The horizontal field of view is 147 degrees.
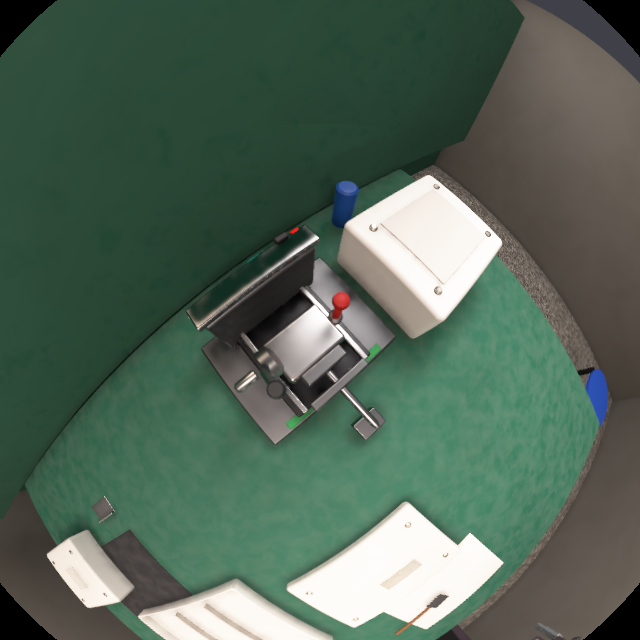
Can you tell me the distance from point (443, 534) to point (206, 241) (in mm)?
883

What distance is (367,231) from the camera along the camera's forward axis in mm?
474

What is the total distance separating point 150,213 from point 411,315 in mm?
529

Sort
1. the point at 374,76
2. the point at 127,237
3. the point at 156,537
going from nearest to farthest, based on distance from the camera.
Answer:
the point at 127,237 → the point at 374,76 → the point at 156,537

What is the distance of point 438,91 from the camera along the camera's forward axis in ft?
1.572

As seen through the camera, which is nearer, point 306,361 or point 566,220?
point 306,361

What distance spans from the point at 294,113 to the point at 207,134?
16.8cm

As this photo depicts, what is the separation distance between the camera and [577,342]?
1432 millimetres

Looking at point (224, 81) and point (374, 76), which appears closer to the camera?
point (224, 81)

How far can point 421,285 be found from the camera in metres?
0.444

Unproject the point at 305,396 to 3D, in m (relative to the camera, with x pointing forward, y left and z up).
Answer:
(0.480, 0.029, -0.152)

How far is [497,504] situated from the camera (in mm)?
443

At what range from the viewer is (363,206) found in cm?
69.7

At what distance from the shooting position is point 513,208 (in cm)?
153.0

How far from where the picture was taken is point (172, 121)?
21.8 centimetres

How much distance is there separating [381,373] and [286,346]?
242mm

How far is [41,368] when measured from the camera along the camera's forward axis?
0.280m

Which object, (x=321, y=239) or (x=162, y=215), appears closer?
(x=162, y=215)

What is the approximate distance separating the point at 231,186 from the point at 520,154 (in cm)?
210.4

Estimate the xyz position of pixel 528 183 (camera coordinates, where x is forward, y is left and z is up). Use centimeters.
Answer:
(126.2, -163.7, 107.2)

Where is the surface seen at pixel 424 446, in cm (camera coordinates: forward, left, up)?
(50.1, -24.6, -29.8)

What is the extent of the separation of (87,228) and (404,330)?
654 millimetres

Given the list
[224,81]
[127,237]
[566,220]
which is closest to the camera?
[224,81]
